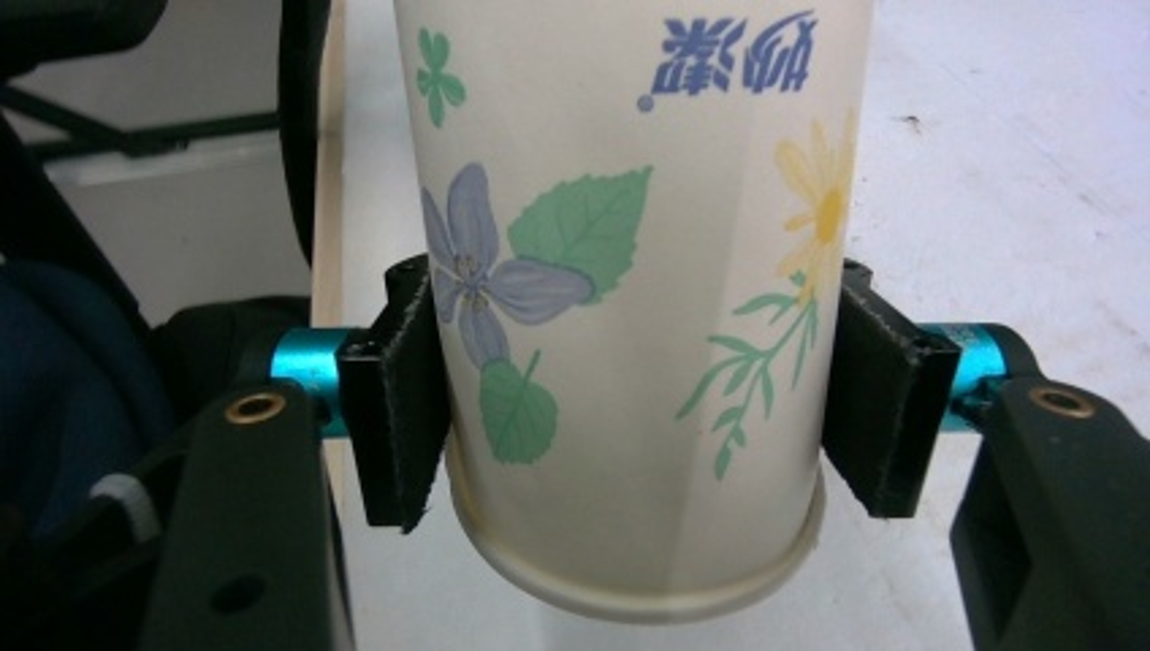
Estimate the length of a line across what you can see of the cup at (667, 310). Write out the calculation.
Real size ≈ 5.6 cm
Endpoints: (438, 310), (836, 310)
Size in the image = 836 - 438 = 398 px
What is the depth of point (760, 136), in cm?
6.4
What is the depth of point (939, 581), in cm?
15.5
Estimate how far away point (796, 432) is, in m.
0.083
